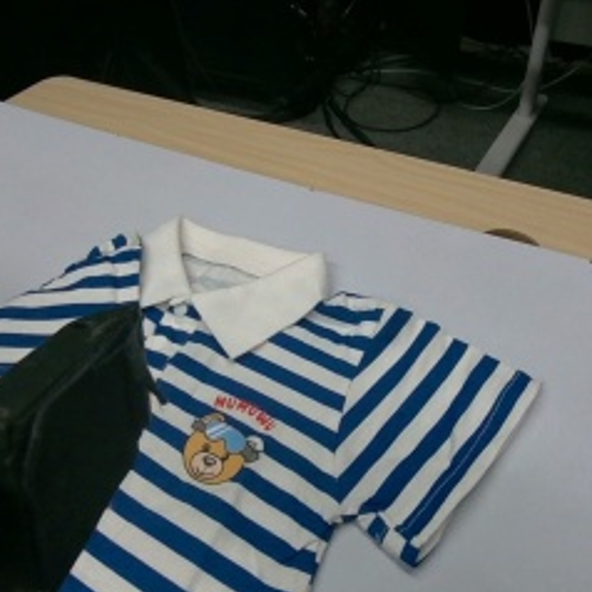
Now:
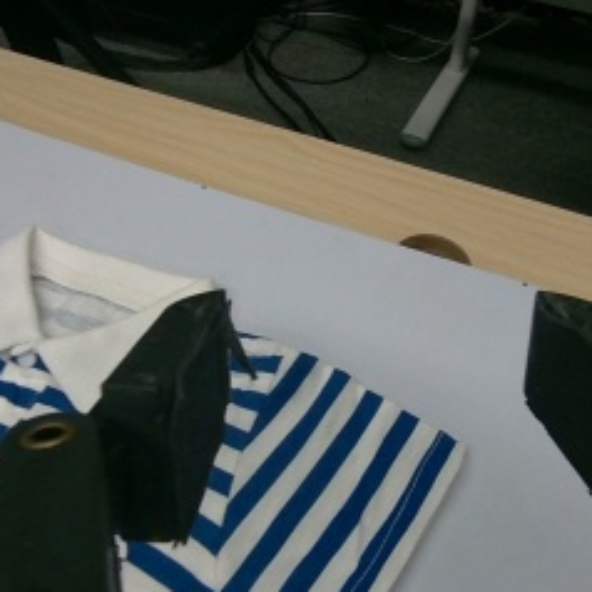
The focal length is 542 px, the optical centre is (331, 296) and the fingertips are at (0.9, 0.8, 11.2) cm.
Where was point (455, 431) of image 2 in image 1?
[532, 370]
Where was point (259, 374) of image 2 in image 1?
[364, 323]
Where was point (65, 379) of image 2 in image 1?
[213, 323]
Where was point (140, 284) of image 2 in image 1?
[264, 258]
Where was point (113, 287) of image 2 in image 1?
[243, 260]
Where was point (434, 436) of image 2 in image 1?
[512, 374]
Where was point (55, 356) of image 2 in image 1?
[204, 305]
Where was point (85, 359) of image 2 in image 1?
[226, 308]
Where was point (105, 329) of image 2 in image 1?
[241, 288]
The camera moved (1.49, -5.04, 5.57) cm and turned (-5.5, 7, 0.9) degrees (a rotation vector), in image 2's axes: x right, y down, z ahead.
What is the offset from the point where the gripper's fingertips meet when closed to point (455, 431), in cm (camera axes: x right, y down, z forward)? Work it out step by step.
Same point in image 1: (532, 370)
Lens distortion: small
With the camera's turn undone = (532, 370) rotated by (5.5, -7, -0.9) degrees = (459, 313)
Disparity in y = 313 − 431 = -118 px
Pixels from centre = 313 − 296 = 17 px
Depth = (focal length × move down − pixels from centre × move ahead) / disparity = (542 × (-5.04) − 17 × 5.57) / (-118) = (-2731.68 − 94.69) / (-118) = -2826.37 / (-118) = 24.0 cm
Right of the camera = (x − centre x) × depth / focal length = (455 − 331) × 24.0 / 542 = 5.5 cm
Down from the camera = (y − centre y) × depth / focal length = (431 − 296) × 24.0 / 542 = 6.0 cm
Offset = (right, down, depth) − fingertips = (5.5, 6.0, 24.0) − (0.9, 0.8, 11.2) = (4.6, 5.2, 12.8) cm
Between the fingers? no
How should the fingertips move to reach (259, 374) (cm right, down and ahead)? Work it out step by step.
Same point in image 1: (364, 323)
Lens distortion: small
With the camera's turn undone = (364, 323) rotated by (5.5, -7, -0.9) degrees = (298, 271)
Disparity in y = 271 − 374 = -103 px
Pixels from centre = 271 − 296 = -25 px
Depth = (focal length × move down − pixels from centre × move ahead) / disparity = (542 × (-5.04) − (-25) × 5.57) / (-103) = (-2731.68 − (-139.25)) / (-103) = -2592.43 / (-103) = 25.2 cm
Right of the camera = (x − centre x) × depth / focal length = (259 − 331) × 25.2 / 542 = -3.3 cm
Down from the camera = (y − centre y) × depth / focal length = (374 − 296) × 25.2 / 542 = 3.6 cm
Offset = (right, down, depth) − fingertips = (-3.3, 3.6, 25.2) − (0.9, 0.8, 11.2) = (-4.2, 2.8, 14.0) cm
Between the fingers? no
